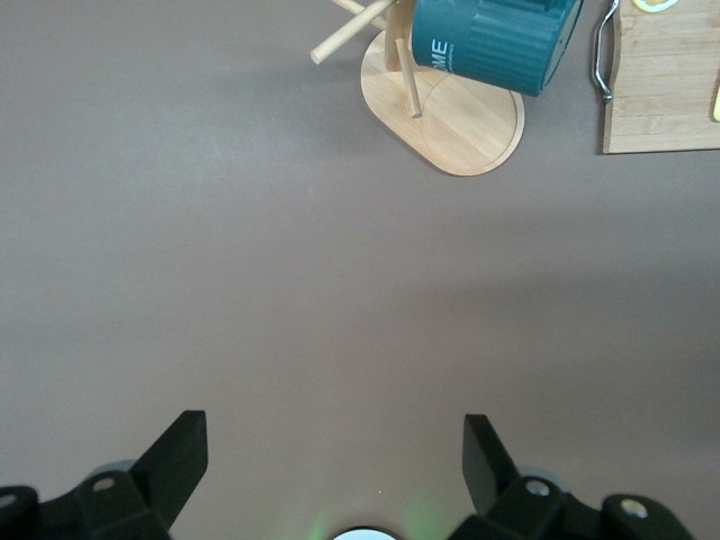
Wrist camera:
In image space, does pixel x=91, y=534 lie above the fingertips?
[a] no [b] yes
[a]
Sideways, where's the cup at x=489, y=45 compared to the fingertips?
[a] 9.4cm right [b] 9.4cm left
[a]
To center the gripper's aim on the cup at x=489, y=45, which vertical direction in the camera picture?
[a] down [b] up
[b]
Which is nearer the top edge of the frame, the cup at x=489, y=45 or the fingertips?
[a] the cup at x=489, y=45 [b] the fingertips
[a]
